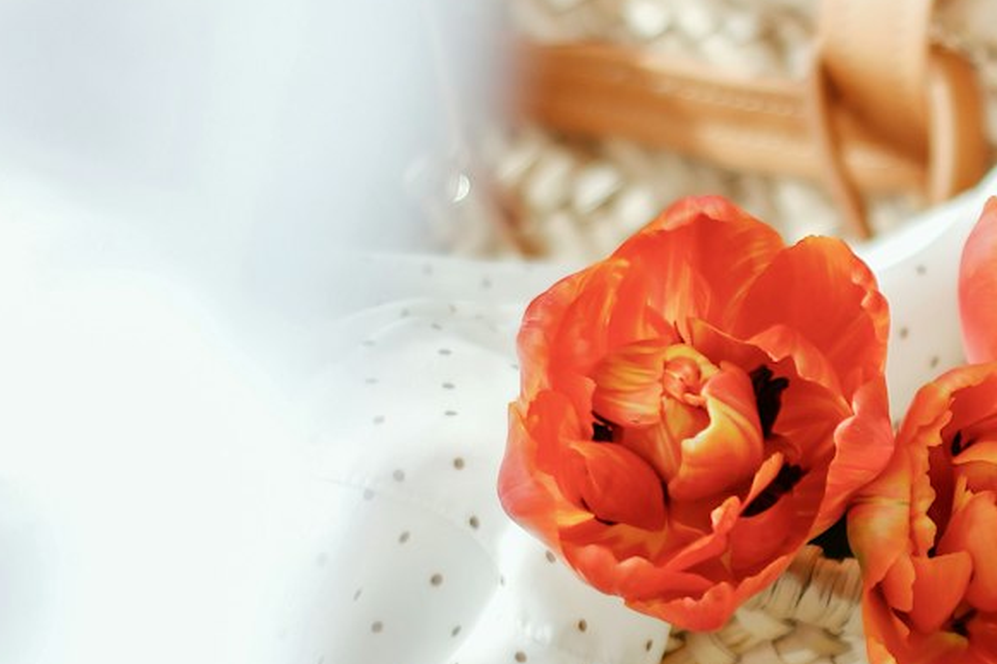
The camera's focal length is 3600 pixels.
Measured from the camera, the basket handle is 0.804 meters away.
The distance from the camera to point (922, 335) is 0.684 meters.
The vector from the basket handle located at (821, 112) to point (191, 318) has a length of 0.166 meters.
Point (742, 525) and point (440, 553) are 0.085 meters apart.
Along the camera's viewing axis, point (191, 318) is 0.703 meters out.
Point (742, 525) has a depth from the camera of 0.602 meters.
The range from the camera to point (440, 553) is 0.664 meters.
